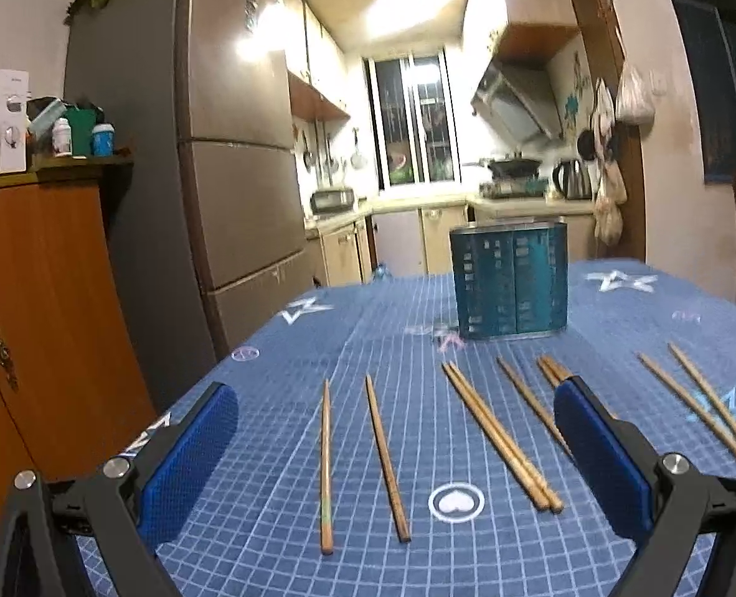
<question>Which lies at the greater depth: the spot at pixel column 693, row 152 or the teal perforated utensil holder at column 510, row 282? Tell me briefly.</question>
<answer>The spot at pixel column 693, row 152 is farther.</answer>
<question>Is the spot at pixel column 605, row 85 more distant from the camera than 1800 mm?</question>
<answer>No.</answer>
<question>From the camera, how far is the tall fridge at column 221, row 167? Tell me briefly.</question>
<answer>It's 841 mm away.</answer>
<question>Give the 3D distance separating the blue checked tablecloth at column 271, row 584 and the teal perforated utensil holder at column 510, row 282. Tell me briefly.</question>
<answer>Roughly 394 mm in a straight line.</answer>
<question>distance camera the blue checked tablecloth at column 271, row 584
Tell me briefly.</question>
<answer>171 mm.</answer>
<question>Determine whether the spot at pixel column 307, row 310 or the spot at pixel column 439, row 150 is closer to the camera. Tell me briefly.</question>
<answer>The spot at pixel column 307, row 310 sits closer.</answer>
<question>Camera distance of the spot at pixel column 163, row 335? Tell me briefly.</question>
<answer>It's 902 mm away.</answer>
